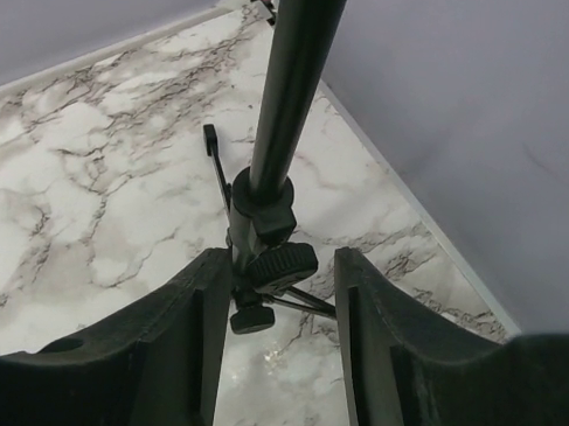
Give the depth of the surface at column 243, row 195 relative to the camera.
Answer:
13.9 centimeters
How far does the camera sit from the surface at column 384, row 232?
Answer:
31.5 centimeters
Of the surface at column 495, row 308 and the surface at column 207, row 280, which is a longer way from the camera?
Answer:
The surface at column 495, row 308
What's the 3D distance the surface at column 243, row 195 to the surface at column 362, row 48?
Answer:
24.8 centimeters
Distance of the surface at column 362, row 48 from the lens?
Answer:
34.4 centimeters
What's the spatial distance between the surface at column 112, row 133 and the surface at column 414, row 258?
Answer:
22.1 centimeters
